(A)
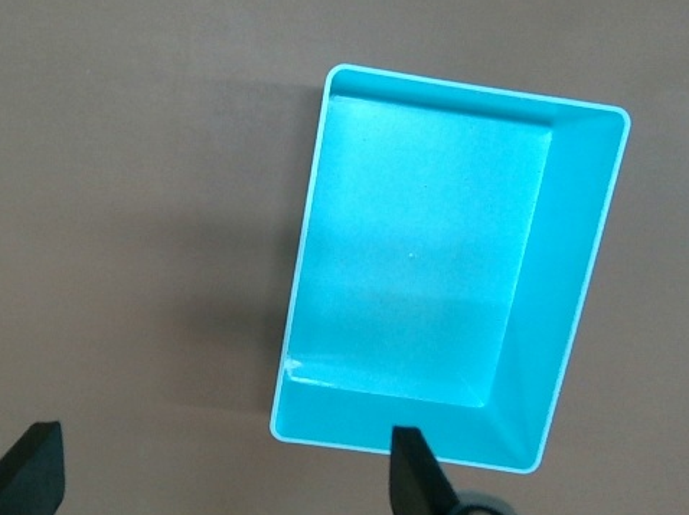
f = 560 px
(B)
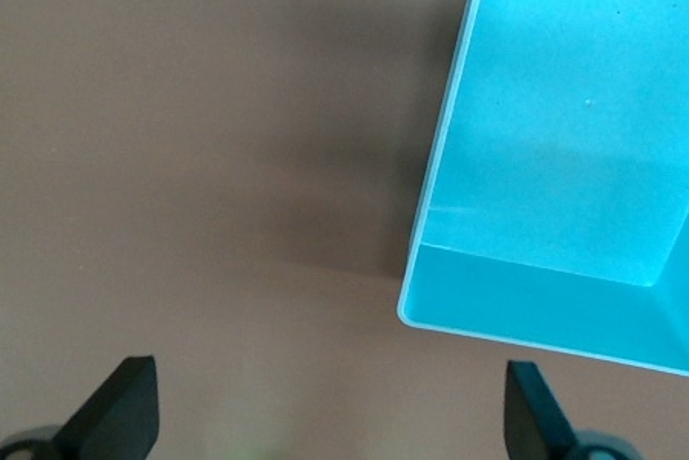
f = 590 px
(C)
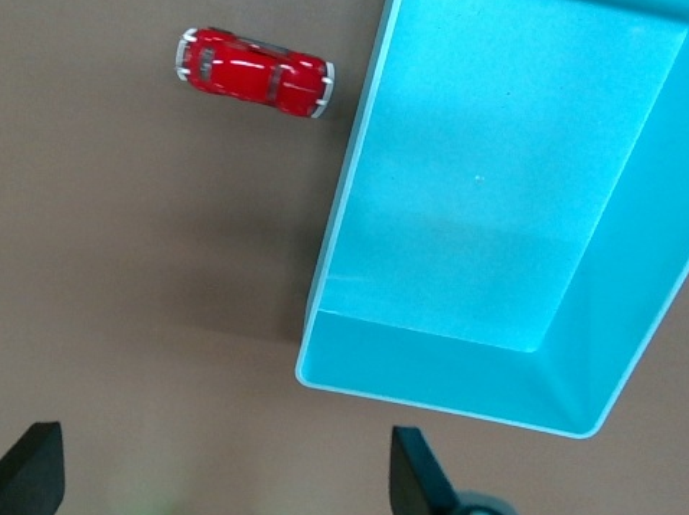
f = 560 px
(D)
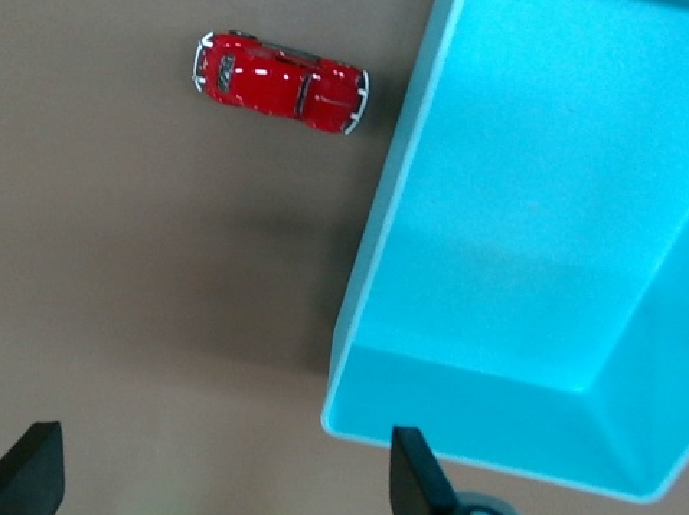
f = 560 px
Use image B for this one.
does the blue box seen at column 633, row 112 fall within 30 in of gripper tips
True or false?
True.

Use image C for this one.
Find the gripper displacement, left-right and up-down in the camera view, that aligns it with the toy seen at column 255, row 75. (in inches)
Right by 0.2 in; up by 5.8 in.

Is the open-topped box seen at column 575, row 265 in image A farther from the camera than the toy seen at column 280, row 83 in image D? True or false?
True.

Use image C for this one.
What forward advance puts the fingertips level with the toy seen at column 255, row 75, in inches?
10.1 in.

